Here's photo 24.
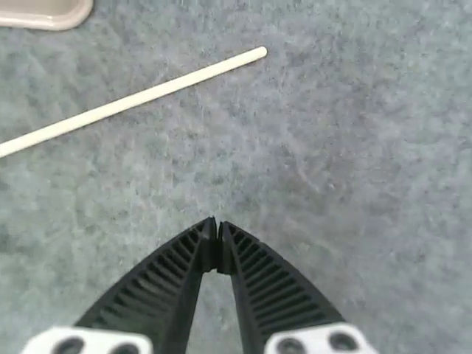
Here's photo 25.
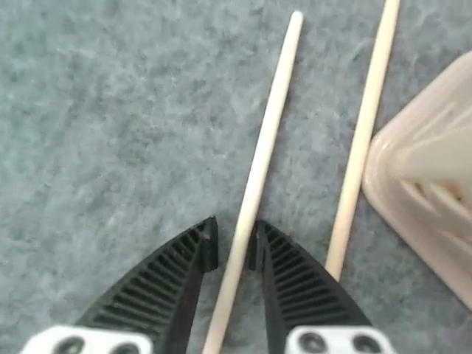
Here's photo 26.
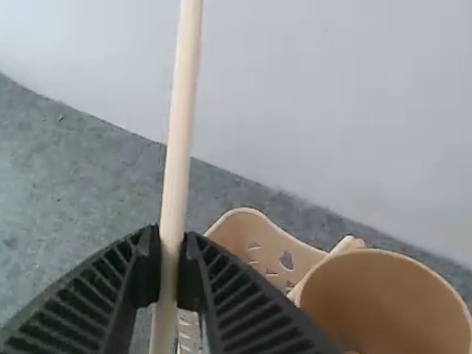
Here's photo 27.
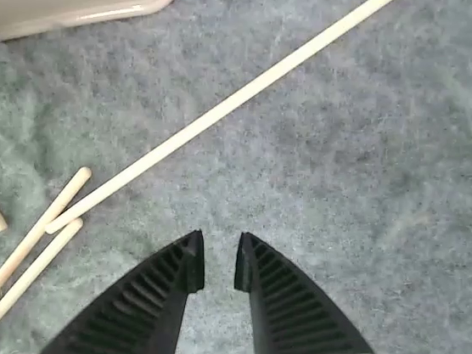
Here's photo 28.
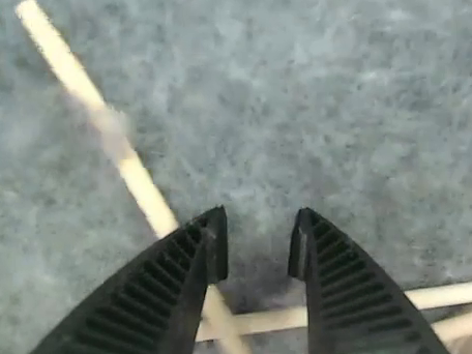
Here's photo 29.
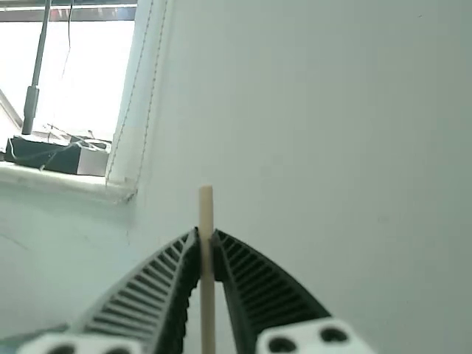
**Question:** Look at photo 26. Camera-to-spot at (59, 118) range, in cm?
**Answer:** 58 cm

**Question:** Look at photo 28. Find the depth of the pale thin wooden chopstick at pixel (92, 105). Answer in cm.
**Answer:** 12 cm

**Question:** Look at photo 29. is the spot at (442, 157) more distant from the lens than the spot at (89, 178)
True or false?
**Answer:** false

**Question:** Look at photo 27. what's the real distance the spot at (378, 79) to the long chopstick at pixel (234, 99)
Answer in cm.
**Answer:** 6 cm

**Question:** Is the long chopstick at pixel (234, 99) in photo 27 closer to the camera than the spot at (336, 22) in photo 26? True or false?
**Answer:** true

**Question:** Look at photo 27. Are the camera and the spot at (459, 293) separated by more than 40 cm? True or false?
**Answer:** false

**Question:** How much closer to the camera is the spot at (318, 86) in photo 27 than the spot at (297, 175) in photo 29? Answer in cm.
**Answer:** 25 cm

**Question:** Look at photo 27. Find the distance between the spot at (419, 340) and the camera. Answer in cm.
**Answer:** 17 cm

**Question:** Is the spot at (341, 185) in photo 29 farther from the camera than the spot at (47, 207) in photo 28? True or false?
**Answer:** true

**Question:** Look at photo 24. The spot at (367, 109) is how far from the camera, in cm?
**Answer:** 19 cm

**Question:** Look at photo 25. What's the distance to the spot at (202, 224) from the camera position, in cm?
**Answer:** 12 cm

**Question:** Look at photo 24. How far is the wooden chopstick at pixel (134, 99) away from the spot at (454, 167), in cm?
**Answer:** 19 cm

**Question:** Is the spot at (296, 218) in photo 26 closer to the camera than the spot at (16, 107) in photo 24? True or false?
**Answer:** false

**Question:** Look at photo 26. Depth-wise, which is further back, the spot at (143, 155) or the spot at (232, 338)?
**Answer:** the spot at (143, 155)

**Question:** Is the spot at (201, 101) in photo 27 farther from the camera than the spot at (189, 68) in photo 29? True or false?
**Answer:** false

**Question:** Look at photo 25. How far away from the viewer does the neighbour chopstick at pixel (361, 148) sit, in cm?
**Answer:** 14 cm

